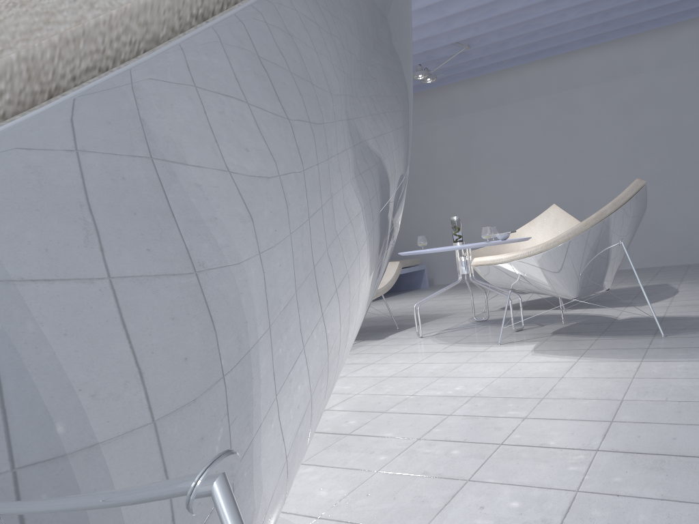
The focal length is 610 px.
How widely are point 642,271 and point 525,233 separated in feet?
7.30

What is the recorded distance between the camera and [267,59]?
23 cm

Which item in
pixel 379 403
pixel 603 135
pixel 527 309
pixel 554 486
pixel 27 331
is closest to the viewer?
pixel 27 331

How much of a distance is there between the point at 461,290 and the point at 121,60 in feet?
21.7

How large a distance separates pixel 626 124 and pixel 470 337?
4.47 m

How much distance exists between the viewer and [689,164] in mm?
6463

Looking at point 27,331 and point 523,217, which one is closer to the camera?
point 27,331

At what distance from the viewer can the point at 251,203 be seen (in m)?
0.25

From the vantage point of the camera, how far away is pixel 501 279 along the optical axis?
10.2ft

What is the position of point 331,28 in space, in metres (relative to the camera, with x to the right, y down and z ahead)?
(-0.01, -0.10, 0.25)

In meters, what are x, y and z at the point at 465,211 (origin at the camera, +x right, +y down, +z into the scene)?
(1.49, -0.66, 7.80)

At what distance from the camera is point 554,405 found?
1.97 metres

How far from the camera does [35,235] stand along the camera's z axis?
0.18 m

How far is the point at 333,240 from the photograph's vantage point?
335mm

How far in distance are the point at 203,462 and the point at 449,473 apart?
132 cm

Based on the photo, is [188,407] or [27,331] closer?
[27,331]

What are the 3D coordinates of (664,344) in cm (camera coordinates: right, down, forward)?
(140, 37, 269)

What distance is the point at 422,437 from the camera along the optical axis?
1821 millimetres

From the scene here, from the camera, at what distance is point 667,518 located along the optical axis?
3.79 ft

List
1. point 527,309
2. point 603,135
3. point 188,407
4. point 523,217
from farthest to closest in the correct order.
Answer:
point 523,217
point 603,135
point 527,309
point 188,407

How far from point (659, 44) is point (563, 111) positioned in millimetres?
1163

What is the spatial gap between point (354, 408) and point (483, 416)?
512 millimetres

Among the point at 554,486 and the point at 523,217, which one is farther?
the point at 523,217
